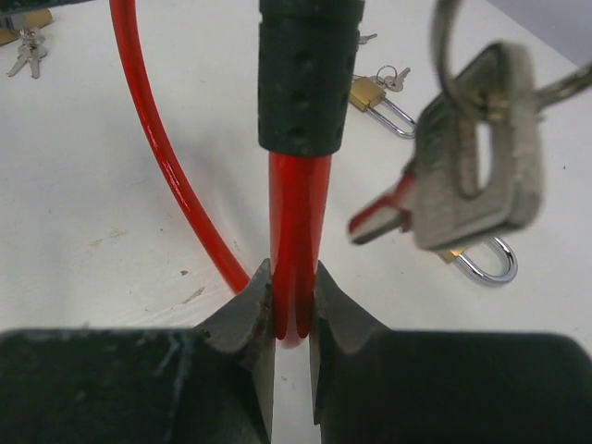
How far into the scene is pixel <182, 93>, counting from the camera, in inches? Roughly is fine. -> Somewhere near 12 inches.
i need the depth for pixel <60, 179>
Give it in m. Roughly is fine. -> Its depth is about 0.25 metres.
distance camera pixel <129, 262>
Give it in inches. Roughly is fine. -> 9 inches.
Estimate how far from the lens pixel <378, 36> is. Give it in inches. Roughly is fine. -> Pixel <378, 36> sits about 15 inches away.
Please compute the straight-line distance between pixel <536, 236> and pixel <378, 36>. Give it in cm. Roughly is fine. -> Around 26 centimetres.
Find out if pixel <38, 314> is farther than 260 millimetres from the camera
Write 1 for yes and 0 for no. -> 0
